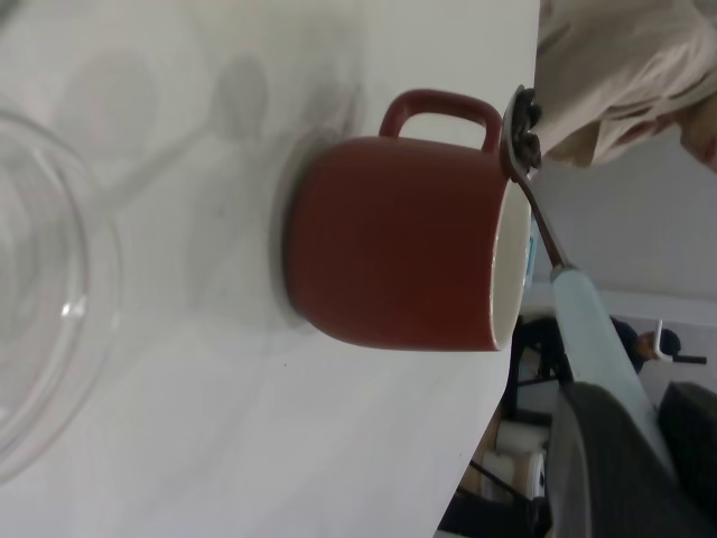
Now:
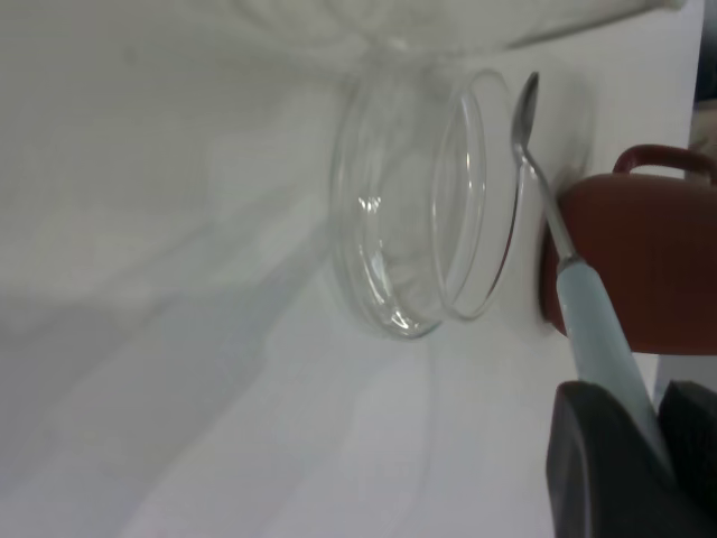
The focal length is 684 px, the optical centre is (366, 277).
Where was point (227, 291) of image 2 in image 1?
out of view
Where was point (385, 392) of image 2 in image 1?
out of view
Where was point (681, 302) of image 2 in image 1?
[430, 306]
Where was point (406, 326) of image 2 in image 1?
out of view
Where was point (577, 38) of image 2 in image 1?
out of view
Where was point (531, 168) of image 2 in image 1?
[236, 155]
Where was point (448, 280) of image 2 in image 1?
[68, 357]
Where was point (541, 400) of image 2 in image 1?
[318, 400]
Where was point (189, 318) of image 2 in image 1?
out of view
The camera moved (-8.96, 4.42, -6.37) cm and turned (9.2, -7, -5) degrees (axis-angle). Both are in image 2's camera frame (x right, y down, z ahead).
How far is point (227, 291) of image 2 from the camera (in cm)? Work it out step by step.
Same point in image 1: out of view, so can't triangulate
Depth ≈ 15.0 cm
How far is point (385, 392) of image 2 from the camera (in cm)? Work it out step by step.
Same point in image 1: out of view, so can't triangulate
Depth ≈ 22.1 cm
